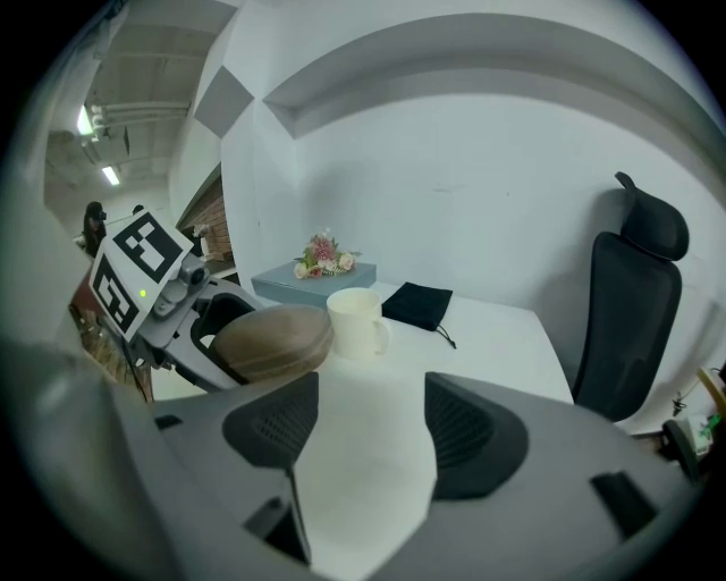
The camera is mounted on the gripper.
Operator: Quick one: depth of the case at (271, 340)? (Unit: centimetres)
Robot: Approx. 12.8 cm.
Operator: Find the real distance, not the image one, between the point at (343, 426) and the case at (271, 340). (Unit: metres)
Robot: Approx. 0.134 m.
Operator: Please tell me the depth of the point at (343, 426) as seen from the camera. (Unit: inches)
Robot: Approx. 6.6 in.
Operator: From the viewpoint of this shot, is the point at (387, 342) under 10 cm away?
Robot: No.
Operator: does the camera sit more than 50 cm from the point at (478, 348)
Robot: No.
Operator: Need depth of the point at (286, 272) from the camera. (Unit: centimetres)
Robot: Approx. 49.5 cm.
